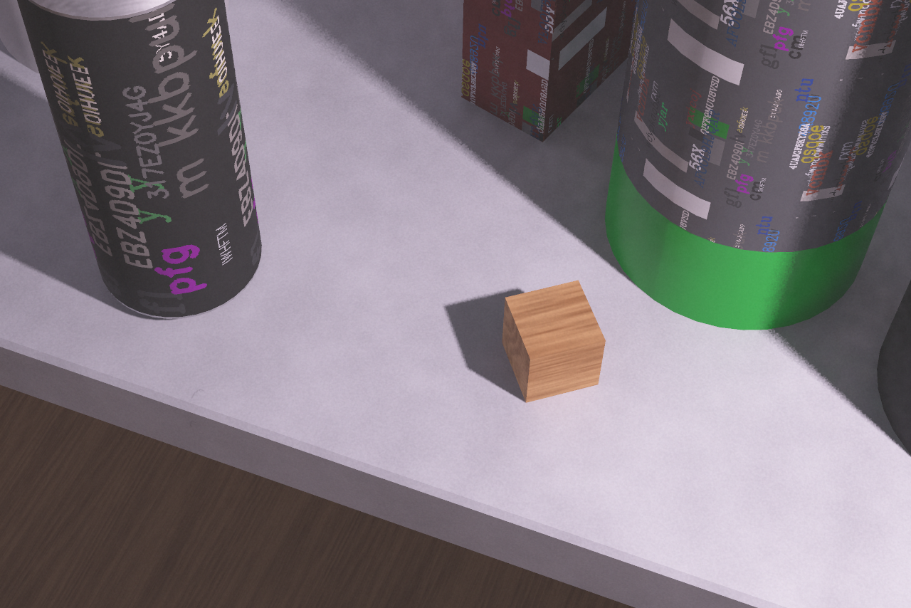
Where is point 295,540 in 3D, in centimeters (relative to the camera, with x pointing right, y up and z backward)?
(-12.6, -18.7, -111.7)

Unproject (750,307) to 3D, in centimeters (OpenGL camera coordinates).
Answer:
(9.3, -0.1, -44.5)

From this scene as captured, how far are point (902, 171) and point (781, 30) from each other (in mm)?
162

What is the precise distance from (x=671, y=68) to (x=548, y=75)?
0.092 meters

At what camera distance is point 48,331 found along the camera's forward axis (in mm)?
450

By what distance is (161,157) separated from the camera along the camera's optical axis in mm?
390

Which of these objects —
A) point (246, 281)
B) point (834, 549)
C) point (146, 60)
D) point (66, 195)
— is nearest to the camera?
point (146, 60)

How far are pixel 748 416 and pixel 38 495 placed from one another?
0.831 metres

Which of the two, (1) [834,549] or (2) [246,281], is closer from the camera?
(1) [834,549]

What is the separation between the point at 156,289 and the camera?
1.433ft

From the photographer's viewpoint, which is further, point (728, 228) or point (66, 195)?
point (66, 195)

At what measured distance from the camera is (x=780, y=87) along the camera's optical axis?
369 mm

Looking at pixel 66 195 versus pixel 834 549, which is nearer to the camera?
pixel 834 549

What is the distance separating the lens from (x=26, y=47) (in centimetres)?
51.1

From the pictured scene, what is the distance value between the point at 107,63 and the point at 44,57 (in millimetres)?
20

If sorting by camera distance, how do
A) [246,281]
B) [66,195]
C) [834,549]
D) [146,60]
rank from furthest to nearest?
[66,195]
[246,281]
[834,549]
[146,60]

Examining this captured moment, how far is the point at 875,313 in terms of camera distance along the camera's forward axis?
459mm

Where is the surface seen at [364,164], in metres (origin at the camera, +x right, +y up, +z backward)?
(-0.032, 0.049, -0.495)

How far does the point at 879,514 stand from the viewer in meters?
0.415

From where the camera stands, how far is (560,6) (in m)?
0.454

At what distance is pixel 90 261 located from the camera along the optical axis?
468 mm

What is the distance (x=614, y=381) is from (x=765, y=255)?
6.1cm

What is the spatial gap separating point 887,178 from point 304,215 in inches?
7.50
